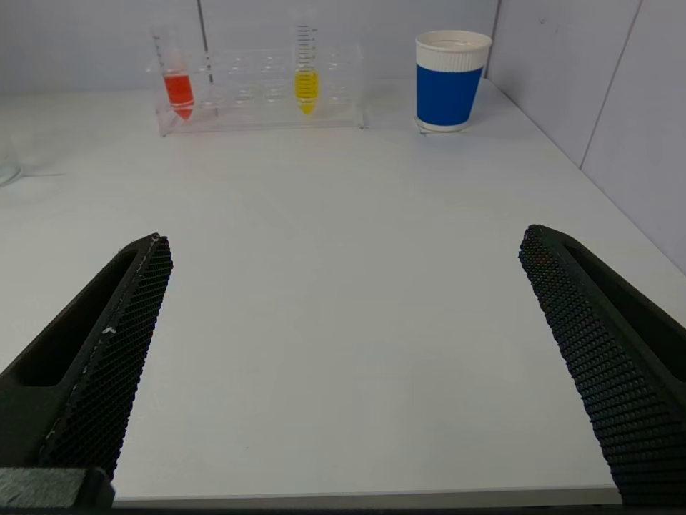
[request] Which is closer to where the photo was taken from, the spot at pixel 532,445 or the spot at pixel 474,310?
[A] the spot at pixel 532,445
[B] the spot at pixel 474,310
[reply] [A] the spot at pixel 532,445
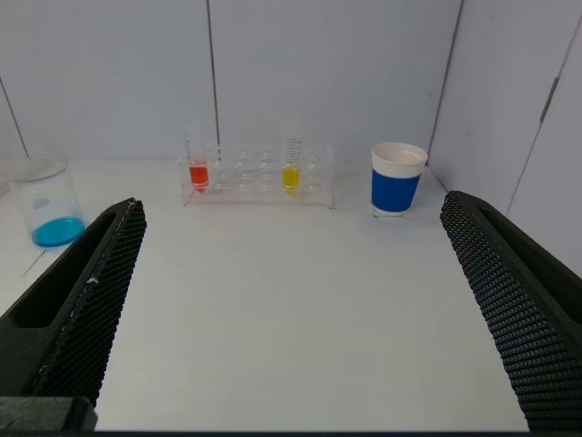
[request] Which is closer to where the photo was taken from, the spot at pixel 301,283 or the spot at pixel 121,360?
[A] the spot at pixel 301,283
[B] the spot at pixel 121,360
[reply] [B] the spot at pixel 121,360
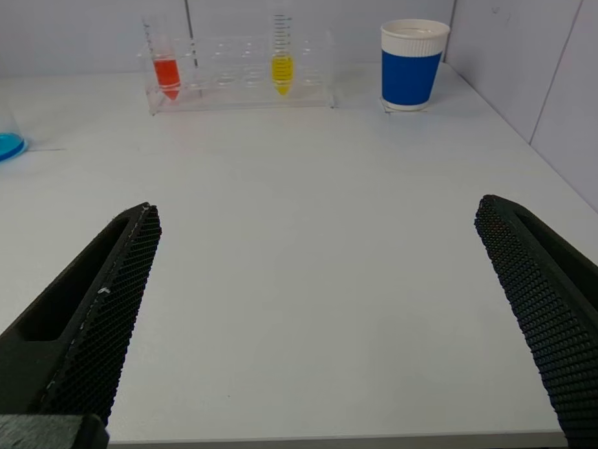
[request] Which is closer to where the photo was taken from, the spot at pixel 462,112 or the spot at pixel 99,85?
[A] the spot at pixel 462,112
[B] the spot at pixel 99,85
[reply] [A] the spot at pixel 462,112
